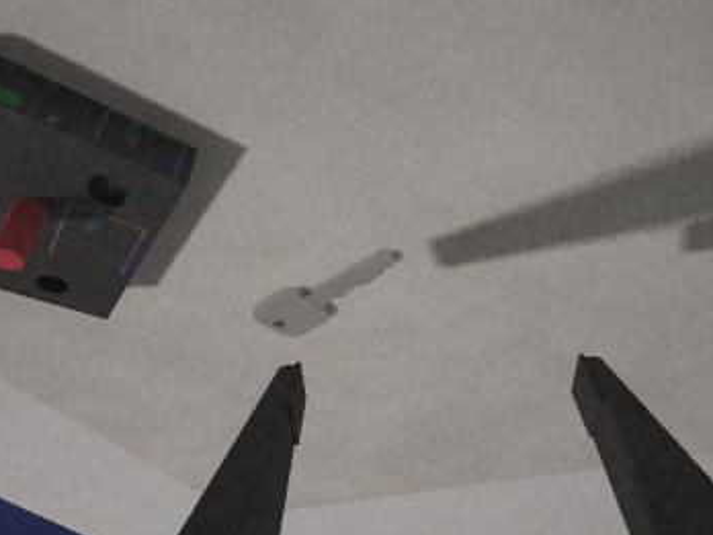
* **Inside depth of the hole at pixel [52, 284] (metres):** 0.005
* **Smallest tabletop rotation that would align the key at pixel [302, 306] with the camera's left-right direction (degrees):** 40
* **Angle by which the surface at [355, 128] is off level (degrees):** 0
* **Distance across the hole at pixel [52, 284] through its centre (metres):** 0.008
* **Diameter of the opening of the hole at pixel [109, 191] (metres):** 0.010
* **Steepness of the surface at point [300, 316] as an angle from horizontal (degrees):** 0
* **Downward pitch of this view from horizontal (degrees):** 40
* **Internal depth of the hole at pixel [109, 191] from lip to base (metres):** 0.004
